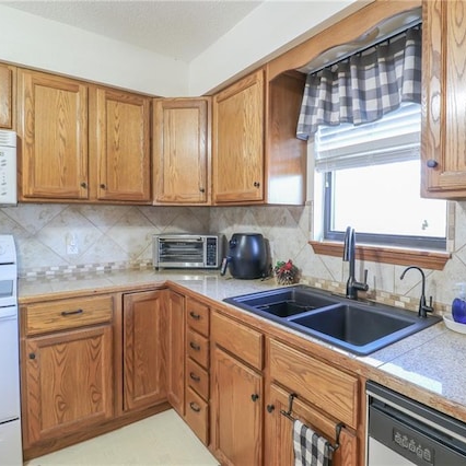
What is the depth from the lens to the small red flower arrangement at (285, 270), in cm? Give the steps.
Edges: (273, 272), (299, 272)
True span parallel to the image plane ≈ 16.3 cm
Span in the image = 299 − 273 = 26 px
Focal length ≈ 330 px
Depth = focal length × true span / span in the image = 330 × 16.3 / 26 = 206.9 cm
